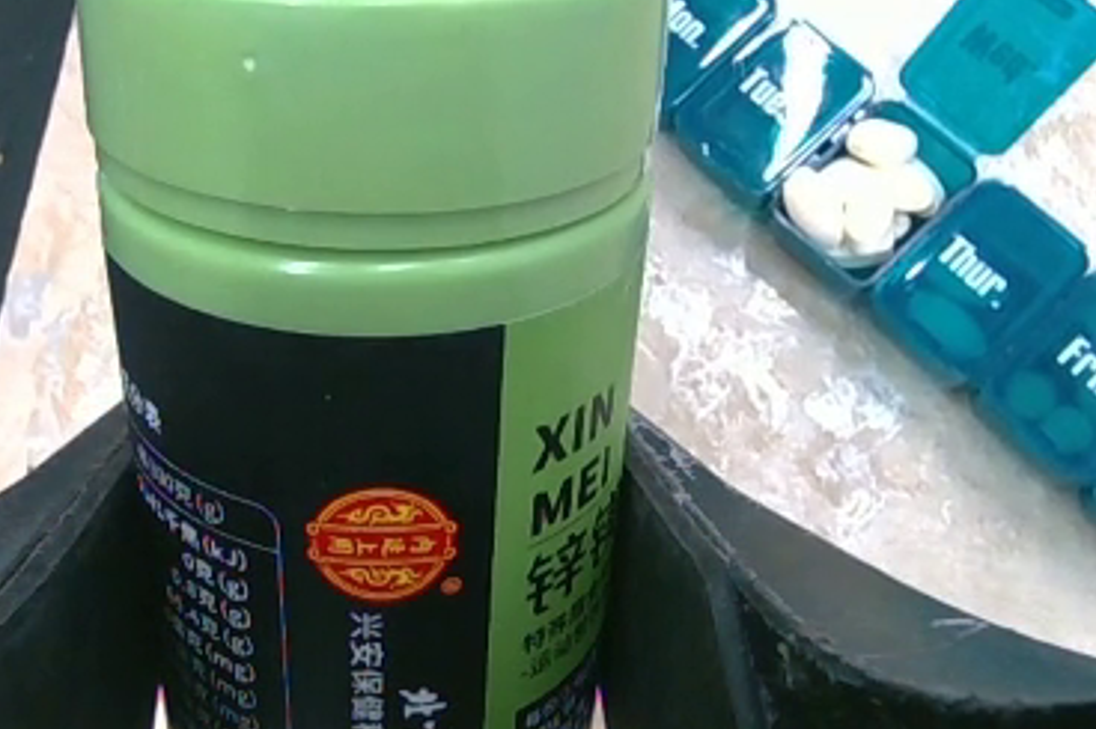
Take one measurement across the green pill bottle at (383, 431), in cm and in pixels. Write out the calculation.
True size: about 4.4 cm
Edge pixels: (132, 431), (623, 431)
Apparent size = 623 - 132 = 491 px
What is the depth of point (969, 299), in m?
0.24
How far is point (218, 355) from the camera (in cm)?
9.2
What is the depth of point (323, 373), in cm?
9.0
